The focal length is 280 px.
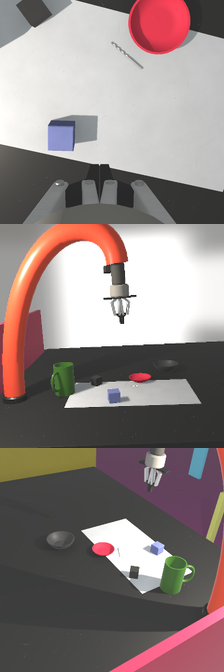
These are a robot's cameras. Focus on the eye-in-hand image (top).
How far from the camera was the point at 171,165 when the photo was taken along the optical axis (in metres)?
0.45

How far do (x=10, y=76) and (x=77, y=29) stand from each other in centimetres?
11.9

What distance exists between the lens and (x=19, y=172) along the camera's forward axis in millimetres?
432

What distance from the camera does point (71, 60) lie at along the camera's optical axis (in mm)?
405

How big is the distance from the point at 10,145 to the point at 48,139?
0.250 ft

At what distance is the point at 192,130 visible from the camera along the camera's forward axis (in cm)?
44.0

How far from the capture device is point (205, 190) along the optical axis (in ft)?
1.52

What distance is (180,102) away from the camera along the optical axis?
430 mm

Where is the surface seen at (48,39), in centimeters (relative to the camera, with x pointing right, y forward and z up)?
(-9.1, 39.7, 10.4)

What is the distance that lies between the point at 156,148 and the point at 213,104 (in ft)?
0.36

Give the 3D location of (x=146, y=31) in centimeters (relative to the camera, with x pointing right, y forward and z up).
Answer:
(4.9, 40.2, 11.4)

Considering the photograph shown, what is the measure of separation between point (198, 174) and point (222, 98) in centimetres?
12.6

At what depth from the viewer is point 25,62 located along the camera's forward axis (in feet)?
1.31

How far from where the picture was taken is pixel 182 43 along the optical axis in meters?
0.41

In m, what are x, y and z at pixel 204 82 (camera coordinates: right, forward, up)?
(0.139, 0.427, 0.044)

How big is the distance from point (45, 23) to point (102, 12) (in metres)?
0.08

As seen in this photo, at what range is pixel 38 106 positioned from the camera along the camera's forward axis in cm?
41.4
